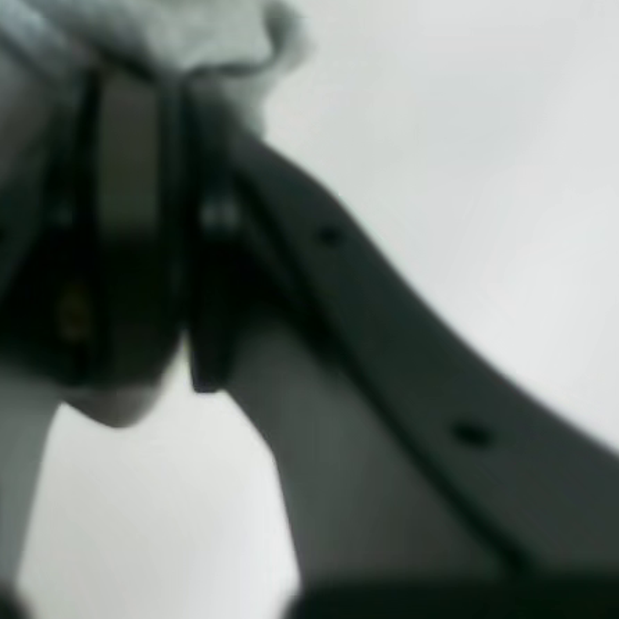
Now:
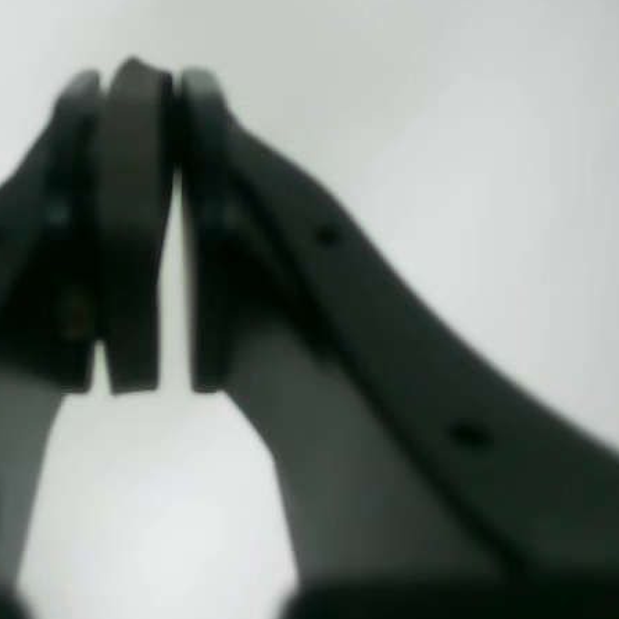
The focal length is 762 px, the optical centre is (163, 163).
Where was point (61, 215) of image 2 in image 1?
on the gripper
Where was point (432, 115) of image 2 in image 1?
out of view
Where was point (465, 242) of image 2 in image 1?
out of view
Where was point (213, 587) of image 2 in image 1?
[513, 336]
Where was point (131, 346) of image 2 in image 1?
on the gripper
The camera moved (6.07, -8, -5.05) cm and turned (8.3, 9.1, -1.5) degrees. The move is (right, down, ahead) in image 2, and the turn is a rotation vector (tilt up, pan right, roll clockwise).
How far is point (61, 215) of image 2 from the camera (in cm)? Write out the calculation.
Same point in image 1: it moves with the camera, so can't triangulate
Depth by eye ≈ 9.0 cm
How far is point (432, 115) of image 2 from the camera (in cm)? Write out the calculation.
Same point in image 1: out of view, so can't triangulate
Depth by eye ≈ 43.5 cm
